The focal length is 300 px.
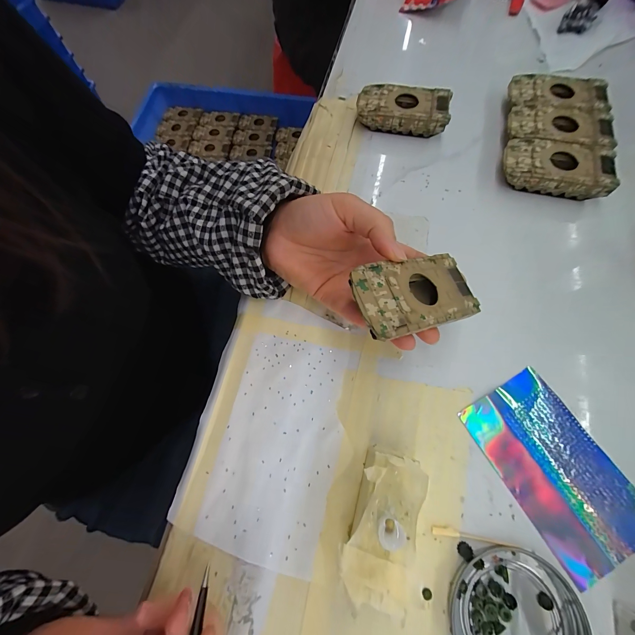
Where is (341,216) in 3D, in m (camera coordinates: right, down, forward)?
(0.016, -0.069, 0.204)

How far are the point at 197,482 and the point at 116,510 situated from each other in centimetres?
24.3

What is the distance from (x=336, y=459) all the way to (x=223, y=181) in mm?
239

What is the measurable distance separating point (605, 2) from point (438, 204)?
40.4cm

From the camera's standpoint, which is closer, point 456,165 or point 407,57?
point 456,165

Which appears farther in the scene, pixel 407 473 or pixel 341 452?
pixel 341 452

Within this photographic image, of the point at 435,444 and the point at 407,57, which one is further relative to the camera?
the point at 407,57

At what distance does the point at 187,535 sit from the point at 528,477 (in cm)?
24.3

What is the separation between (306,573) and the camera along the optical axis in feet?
0.644

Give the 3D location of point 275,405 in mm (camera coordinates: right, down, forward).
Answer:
(-33, 69, 234)

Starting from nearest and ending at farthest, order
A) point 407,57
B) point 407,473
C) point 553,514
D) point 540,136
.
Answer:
point 407,473
point 553,514
point 540,136
point 407,57

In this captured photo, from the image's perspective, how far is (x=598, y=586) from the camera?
0.622 feet

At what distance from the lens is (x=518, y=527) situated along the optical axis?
0.663 ft

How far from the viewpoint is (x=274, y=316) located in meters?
0.260

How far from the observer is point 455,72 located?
533 mm

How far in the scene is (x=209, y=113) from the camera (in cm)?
73.7

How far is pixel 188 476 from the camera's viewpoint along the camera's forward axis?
21.8 cm

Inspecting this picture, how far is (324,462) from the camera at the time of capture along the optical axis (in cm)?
21.9

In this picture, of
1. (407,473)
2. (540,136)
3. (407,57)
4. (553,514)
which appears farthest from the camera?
(407,57)

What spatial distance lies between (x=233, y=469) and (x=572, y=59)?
1.932ft

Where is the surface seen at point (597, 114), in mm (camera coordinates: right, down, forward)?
(284, -206, 302)

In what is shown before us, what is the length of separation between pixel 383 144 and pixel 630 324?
30.3cm

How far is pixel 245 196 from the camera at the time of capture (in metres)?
0.222
